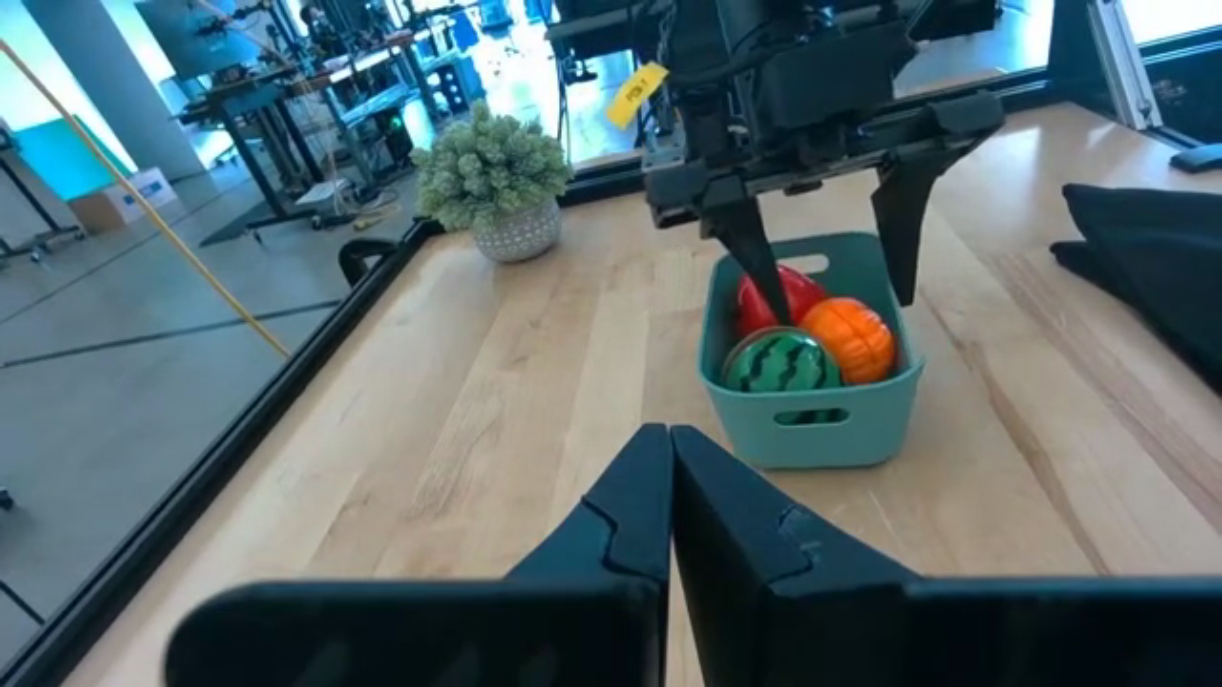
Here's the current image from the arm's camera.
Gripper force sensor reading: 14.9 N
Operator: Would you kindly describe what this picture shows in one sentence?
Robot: A black robotic gripper reaches into a teal bin holding red, orange and green striped objects on a wooden table, with a plant behind it, another gripper's fingers in the foreground and a workspace in the background.
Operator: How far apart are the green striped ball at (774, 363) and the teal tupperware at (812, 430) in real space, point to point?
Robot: ~1.4 in
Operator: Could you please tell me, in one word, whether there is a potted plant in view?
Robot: Yes
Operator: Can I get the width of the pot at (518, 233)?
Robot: ~1.9 in
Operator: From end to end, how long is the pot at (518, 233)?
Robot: ~3.3 in
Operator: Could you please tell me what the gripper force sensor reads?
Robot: The gripper force sensor reads 14.9 N.
